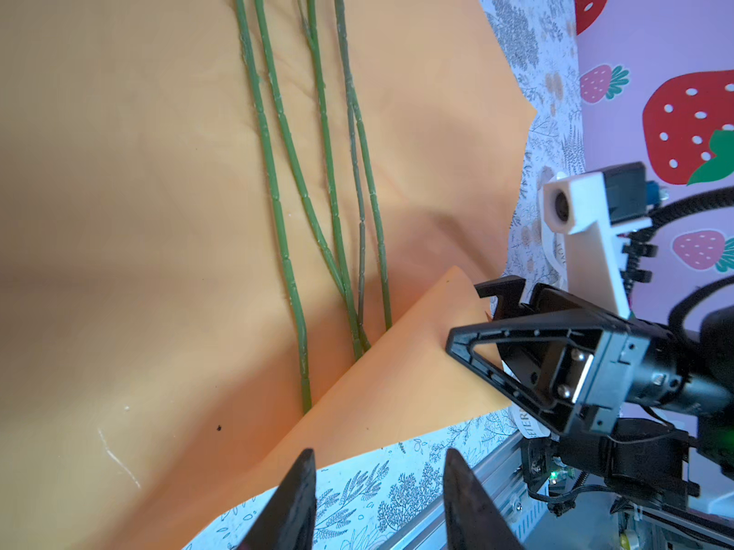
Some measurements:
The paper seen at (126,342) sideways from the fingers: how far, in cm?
Left by 12.2cm.

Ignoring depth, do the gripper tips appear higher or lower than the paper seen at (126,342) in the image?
Lower.

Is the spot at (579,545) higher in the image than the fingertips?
No.

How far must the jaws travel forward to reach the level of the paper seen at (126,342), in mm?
About 62mm.

